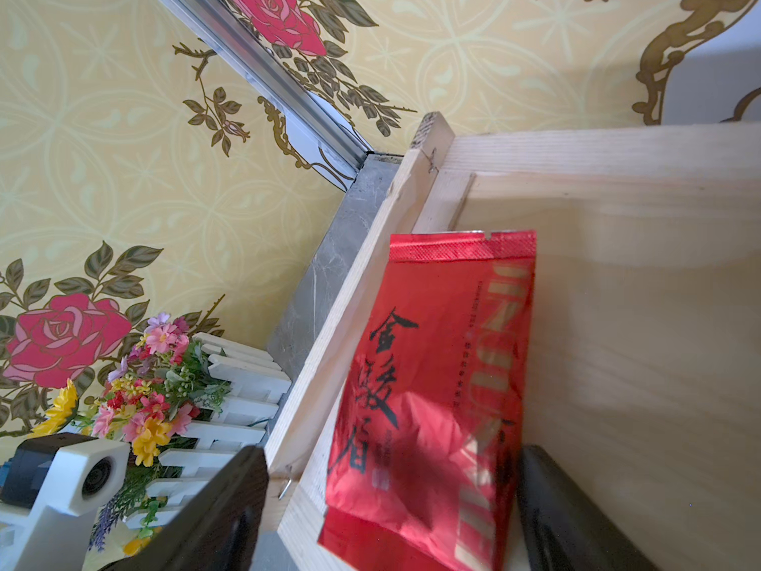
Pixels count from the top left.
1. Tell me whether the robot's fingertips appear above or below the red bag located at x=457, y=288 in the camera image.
below
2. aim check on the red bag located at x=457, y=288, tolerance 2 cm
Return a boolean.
false
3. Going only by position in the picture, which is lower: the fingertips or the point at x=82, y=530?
the point at x=82, y=530
